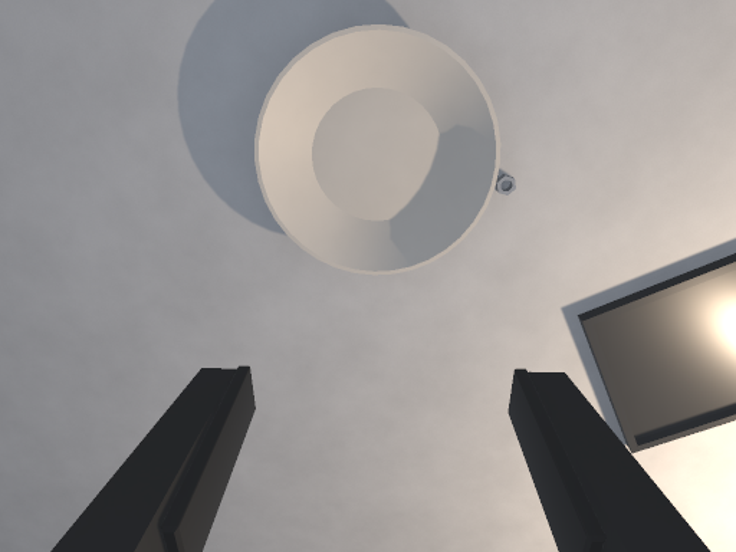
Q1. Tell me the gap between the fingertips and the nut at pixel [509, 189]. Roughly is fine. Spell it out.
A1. Twenty-eight centimetres

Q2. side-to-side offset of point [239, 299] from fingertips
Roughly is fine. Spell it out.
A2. Twelve centimetres to the left

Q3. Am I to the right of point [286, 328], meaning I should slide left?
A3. Yes

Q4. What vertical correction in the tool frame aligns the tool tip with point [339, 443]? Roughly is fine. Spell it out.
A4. Twenty-seven centimetres down

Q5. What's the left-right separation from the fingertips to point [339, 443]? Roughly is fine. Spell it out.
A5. Four centimetres to the left

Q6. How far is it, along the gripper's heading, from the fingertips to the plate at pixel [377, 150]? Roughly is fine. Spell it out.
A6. Twenty-six centimetres

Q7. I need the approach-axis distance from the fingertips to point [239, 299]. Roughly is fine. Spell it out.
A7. Twenty-seven centimetres

